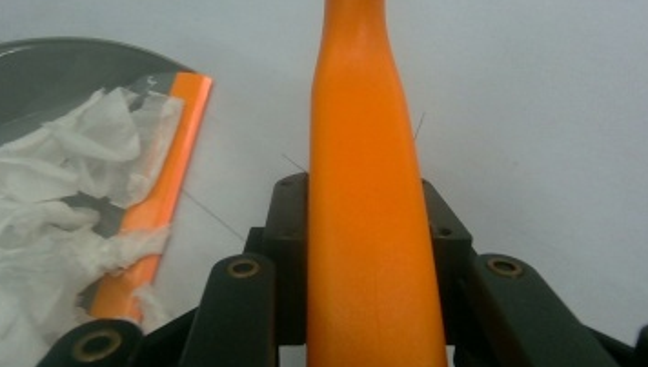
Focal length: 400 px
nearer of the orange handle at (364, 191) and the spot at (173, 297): The orange handle at (364, 191)
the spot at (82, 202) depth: 17 cm
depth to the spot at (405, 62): 19 cm
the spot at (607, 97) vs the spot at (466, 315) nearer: The spot at (466, 315)
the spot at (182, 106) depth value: 19 cm
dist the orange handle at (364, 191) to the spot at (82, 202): 14 cm
